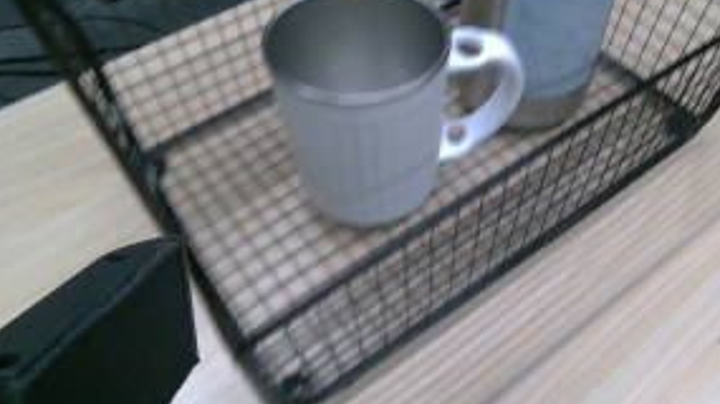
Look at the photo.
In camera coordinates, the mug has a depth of 9.4 in.
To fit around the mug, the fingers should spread 4.5 in.
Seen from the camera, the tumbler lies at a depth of 11.2 in.
